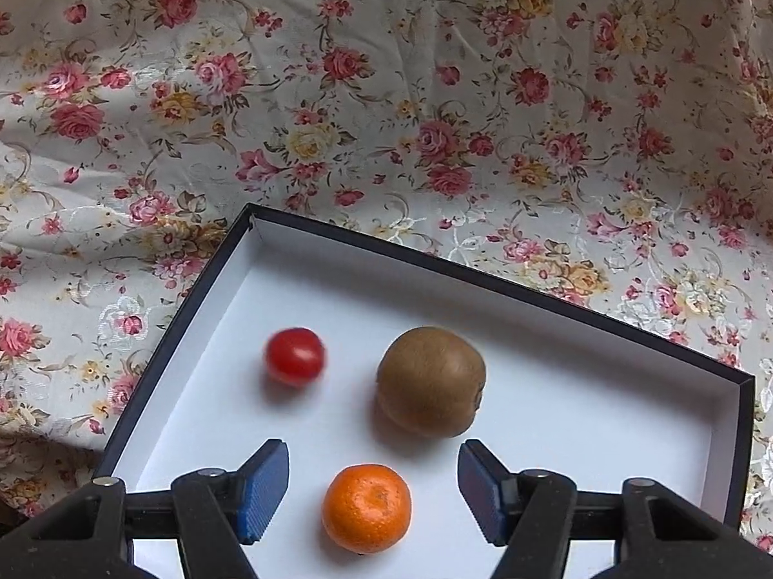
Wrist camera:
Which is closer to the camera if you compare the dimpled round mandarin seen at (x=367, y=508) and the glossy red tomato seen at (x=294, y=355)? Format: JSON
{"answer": "dimpled round mandarin"}

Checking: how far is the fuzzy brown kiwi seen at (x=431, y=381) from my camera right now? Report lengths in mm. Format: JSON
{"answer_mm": 215}

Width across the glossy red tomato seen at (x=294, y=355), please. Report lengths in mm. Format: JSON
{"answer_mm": 32}

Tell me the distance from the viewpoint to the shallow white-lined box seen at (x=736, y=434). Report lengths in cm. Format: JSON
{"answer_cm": 20.6}

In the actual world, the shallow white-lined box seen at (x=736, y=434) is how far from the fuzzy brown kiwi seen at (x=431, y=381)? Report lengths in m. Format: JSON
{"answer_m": 0.176}

